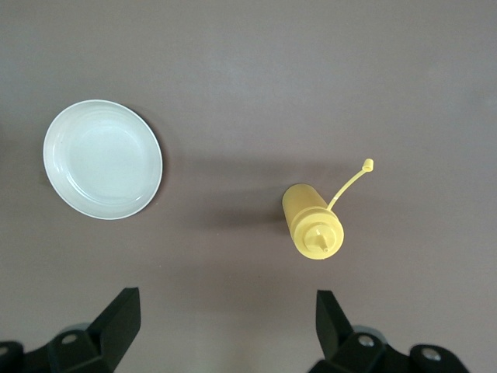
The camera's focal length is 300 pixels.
- tool tip to the yellow squeeze bottle at x=316, y=229, distance please
Reply in plain English.
- The yellow squeeze bottle at x=316, y=229 sits 21.3 cm from the gripper's fingertips.
